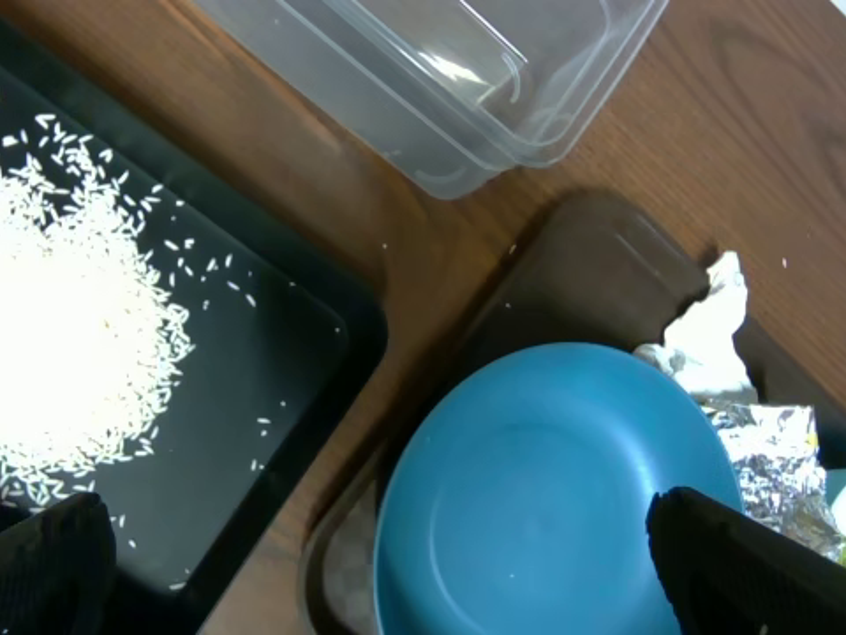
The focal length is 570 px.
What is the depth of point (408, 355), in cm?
30.9
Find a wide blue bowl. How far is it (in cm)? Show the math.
Pixel: (550, 477)
Edges: (388, 489), (739, 489)
Span in the image = 739 - 388 = 351 px
True span ≈ 18.7 cm
Depth = focal length · true span / span in the image = 570 · 18.7 / 351 = 30.4 cm
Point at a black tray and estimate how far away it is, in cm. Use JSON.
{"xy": [286, 369], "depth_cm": 28.9}
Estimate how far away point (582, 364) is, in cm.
30.3
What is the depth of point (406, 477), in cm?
28.2
